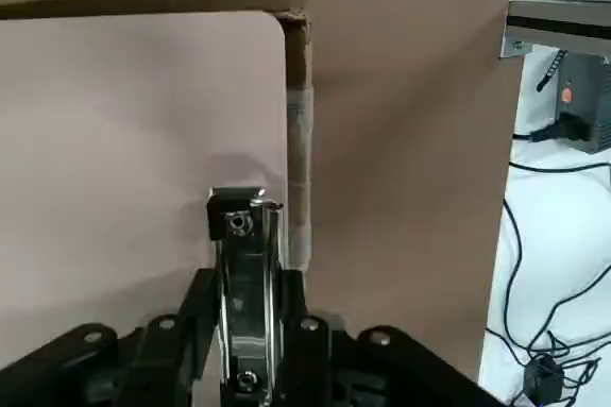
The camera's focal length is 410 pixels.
Tell me how to nudge the arm so it's aiming right at the small shiny metal clip.
Answer:
left: 0.001 m; up: 0.033 m
Estimate how far from the lens the small shiny metal clip is.
Answer:
0.135 m
